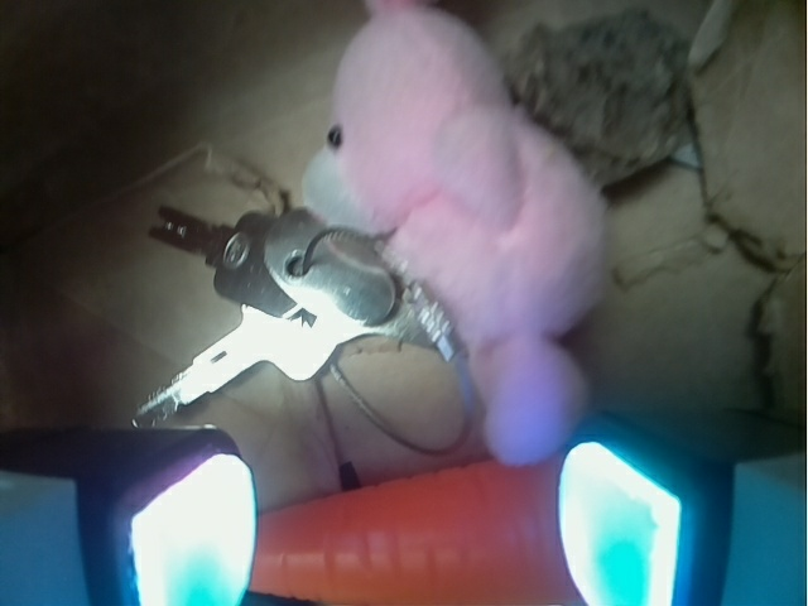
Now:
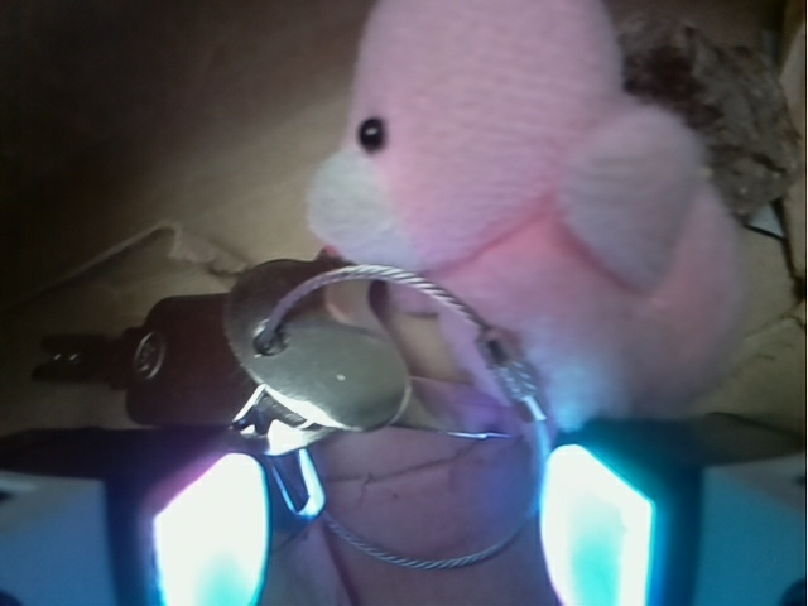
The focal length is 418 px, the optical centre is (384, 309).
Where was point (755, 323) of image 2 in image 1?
[663, 241]
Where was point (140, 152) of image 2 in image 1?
[187, 90]
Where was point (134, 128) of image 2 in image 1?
[182, 71]
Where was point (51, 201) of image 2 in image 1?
[122, 128]
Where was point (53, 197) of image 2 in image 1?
[124, 125]
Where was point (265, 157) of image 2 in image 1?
[279, 94]
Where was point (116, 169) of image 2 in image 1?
[170, 104]
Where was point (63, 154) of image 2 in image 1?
[130, 92]
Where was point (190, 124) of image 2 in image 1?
[223, 68]
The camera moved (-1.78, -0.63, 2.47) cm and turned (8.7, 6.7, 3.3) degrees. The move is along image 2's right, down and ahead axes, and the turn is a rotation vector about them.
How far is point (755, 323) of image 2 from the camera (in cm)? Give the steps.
In image 1: (663, 241)
Lens distortion: too large to triangulate
Depth by eye ≈ 6.9 cm
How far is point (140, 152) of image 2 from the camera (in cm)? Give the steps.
In image 1: (187, 90)
Lens distortion: too large to triangulate
Depth by eye ≈ 7.9 cm
